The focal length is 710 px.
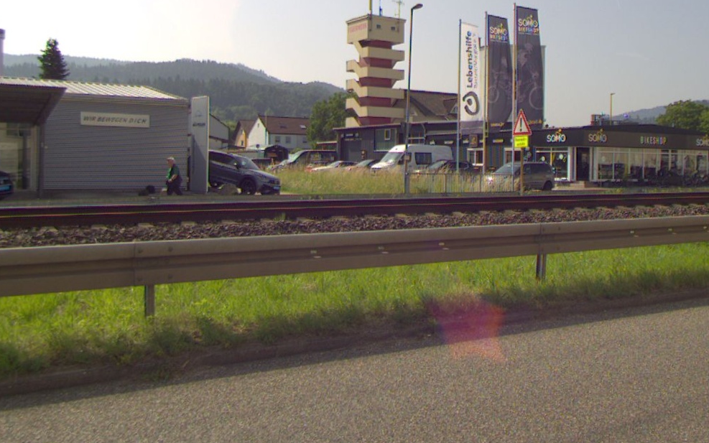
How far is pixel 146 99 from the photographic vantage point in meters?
29.5

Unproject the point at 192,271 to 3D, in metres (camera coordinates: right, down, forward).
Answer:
(-1.20, 0.35, 5.31)

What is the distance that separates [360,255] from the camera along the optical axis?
6.10 meters

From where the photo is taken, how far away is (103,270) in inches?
198

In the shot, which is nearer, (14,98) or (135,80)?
(14,98)

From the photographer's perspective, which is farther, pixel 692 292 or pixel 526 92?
pixel 526 92

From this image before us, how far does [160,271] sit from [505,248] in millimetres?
3409

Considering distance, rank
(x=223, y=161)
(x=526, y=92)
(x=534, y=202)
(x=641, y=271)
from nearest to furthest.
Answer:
(x=641, y=271), (x=534, y=202), (x=223, y=161), (x=526, y=92)

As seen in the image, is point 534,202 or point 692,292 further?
point 534,202

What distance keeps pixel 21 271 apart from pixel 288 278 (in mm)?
2545

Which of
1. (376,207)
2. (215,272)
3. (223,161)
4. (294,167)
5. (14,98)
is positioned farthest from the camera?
(294,167)

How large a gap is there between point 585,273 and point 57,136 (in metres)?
25.2

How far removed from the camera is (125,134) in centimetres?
2924

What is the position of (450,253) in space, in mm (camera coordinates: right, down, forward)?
(889, 282, 6588)

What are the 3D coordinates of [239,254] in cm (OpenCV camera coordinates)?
(-90, 24, 563)

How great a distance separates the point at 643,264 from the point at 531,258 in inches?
48.4

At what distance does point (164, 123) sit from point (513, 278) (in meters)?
25.4

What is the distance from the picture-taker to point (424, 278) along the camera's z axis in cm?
729

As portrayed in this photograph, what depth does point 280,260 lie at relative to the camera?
5749mm

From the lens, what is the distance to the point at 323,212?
1180 cm

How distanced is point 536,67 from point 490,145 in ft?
72.4

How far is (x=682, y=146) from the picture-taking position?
187 ft

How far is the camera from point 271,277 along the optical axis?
6.60 m
